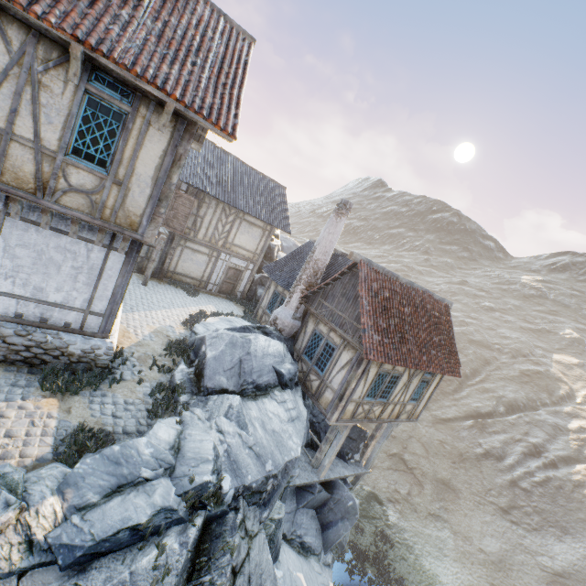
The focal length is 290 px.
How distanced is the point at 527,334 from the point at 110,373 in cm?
6471

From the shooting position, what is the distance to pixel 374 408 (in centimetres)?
1220

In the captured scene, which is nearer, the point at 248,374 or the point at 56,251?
the point at 56,251

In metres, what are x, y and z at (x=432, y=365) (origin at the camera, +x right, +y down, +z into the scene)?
(6.08, 3.17, 12.76)

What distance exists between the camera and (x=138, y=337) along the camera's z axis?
34.9ft

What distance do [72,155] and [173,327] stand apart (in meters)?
8.00

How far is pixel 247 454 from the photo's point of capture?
7332 mm

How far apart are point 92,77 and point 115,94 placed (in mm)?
417

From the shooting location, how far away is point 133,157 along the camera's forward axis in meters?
6.27

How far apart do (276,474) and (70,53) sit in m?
9.65

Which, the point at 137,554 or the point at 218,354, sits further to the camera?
the point at 218,354

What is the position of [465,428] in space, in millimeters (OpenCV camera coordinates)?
(17663, 13821, 29984)

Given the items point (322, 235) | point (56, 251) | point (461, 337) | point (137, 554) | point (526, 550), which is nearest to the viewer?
point (137, 554)

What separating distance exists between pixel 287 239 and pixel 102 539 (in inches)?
1744

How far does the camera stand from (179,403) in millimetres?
8156

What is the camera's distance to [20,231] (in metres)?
6.40

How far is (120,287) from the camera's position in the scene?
760cm

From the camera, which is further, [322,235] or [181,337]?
[322,235]

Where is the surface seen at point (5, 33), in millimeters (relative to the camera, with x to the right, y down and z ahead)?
(-4856, -4392, 4957)

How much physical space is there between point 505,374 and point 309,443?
123 feet

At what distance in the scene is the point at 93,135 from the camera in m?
5.90

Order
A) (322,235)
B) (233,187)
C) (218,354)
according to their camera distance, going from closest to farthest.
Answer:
(218,354)
(322,235)
(233,187)

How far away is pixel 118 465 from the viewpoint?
554cm
